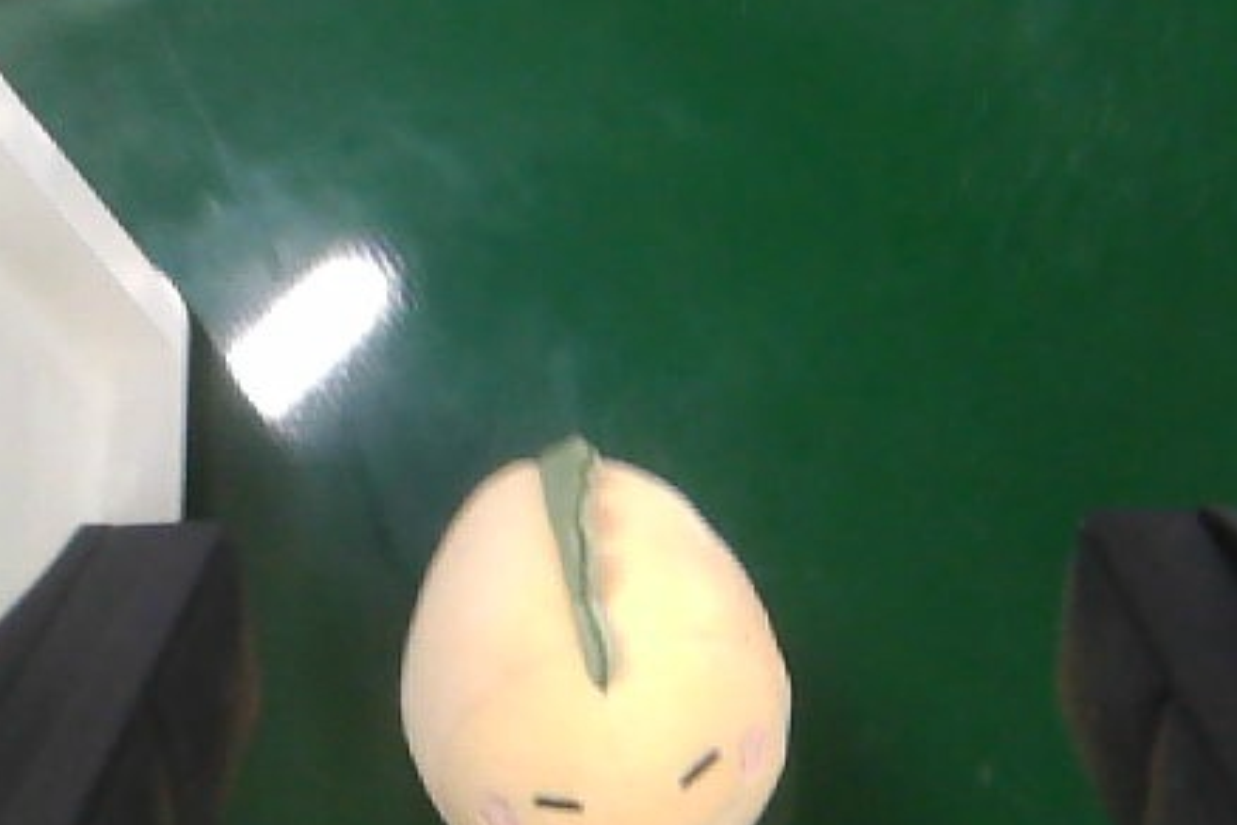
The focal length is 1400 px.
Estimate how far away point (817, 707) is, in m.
0.32
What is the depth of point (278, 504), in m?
0.36
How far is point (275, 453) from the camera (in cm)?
37.2
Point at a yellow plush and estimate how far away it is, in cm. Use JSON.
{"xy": [594, 699], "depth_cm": 25.6}
